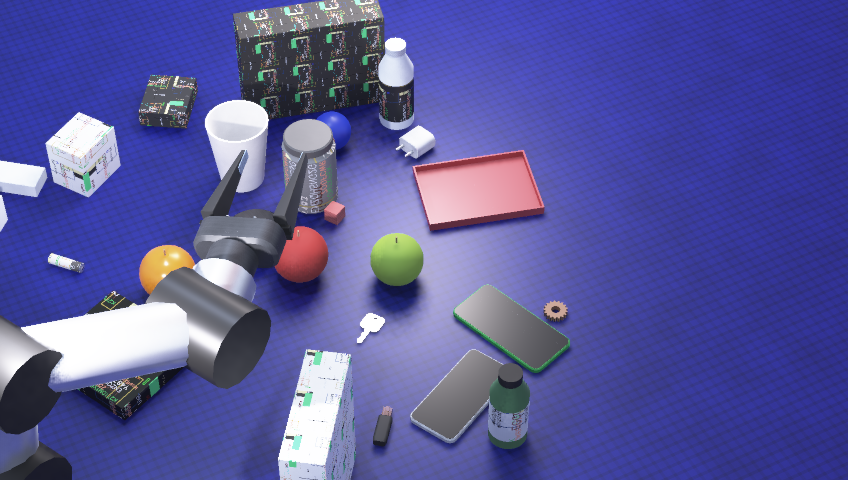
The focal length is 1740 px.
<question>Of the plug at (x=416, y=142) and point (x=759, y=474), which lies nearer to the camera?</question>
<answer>Point (x=759, y=474)</answer>
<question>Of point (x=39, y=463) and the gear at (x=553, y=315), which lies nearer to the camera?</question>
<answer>Point (x=39, y=463)</answer>
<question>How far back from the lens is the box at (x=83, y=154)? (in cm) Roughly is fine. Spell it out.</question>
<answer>Two hundred forty-five centimetres</answer>
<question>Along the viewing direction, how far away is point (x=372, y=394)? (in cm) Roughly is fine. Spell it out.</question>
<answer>Two hundred twenty-five centimetres</answer>
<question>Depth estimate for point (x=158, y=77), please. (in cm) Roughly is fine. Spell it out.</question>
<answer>Two hundred sixty-four centimetres</answer>
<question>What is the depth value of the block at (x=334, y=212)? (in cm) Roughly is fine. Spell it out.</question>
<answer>Two hundred forty-five centimetres</answer>
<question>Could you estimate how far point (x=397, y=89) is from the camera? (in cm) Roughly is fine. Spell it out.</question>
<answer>Two hundred fifty-four centimetres</answer>
